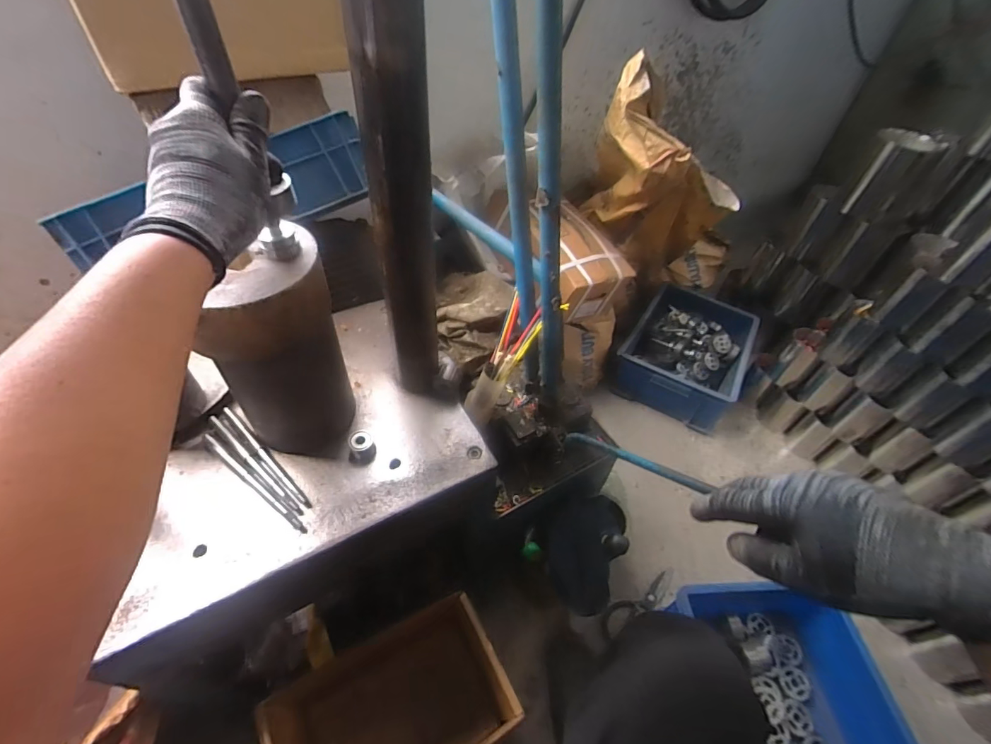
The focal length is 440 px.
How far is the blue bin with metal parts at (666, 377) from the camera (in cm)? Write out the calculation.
Edge pixels: (621, 344), (738, 397)
Physical size ≈ 35.9 cm
Size in the image = √((738 - 621)² + (397 - 344)²) = 128 px
Depth = focal length · physical size / size in the image = 440 · 35.9 / 128 = 123.4 cm
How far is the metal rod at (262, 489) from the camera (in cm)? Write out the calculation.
Edge pixels: (203, 436), (307, 529)
Physical size ≈ 16.6 cm
Size in the image = √((307 - 203)² + (529 - 436)²) = 140 px
Depth = focal length · physical size / size in the image = 440 · 16.6 / 140 = 52.2 cm
